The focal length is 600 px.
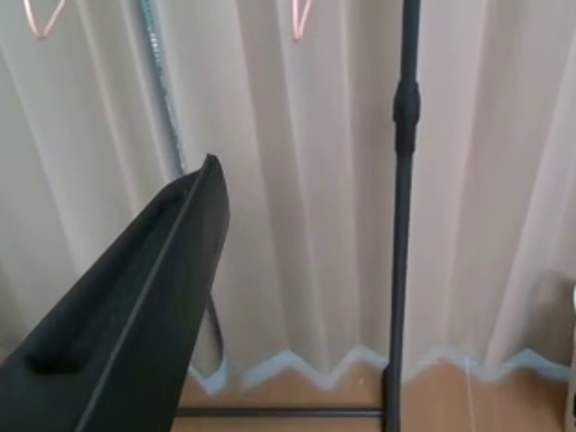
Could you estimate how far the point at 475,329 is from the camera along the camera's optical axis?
128.0 centimetres

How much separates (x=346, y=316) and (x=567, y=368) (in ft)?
1.729

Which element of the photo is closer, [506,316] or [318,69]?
[318,69]

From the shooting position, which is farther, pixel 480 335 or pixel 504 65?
pixel 480 335

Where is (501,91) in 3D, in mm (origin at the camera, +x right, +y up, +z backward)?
(343, 202, -926)

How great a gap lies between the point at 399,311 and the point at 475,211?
0.971 feet

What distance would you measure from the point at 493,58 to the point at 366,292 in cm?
58.0

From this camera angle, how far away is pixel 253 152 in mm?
1071

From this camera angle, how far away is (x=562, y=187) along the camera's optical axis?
1.005 meters

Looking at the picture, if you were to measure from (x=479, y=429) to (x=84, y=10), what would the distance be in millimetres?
1075

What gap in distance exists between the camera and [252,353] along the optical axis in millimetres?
1375

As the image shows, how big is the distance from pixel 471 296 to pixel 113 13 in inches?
33.30

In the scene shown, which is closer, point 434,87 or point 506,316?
point 434,87

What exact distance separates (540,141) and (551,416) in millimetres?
671

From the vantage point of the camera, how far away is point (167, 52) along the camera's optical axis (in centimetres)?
90.4

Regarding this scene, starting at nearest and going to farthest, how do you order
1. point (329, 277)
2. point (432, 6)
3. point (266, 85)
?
point (432, 6), point (266, 85), point (329, 277)

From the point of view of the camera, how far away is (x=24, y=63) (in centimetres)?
97.3

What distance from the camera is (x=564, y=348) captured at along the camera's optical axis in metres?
1.261

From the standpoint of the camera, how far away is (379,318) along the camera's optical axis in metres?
1.300

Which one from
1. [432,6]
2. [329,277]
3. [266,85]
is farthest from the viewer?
[329,277]

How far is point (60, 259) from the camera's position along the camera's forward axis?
1.301 metres

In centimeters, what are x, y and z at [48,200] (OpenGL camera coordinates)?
(-42.8, 2.9, -120.7)

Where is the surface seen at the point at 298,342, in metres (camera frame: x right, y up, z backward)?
(0.029, -0.282, -1.366)
